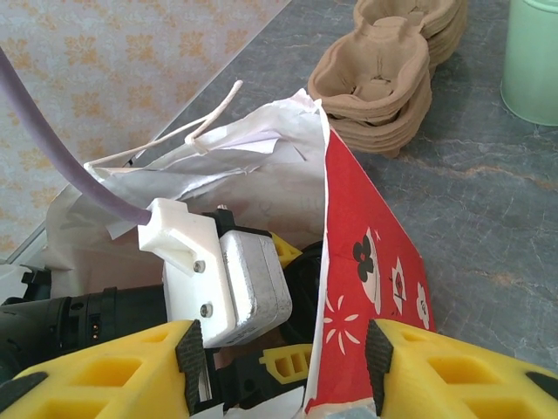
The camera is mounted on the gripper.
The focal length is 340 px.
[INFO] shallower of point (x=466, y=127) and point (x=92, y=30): Point (x=466, y=127).
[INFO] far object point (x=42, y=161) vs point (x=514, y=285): Point (x=42, y=161).
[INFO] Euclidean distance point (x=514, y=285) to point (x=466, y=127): 174 millimeters.
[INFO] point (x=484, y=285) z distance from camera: 312 millimeters.
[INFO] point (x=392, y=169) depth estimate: 396 millimeters.
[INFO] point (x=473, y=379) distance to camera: 69 millimeters.
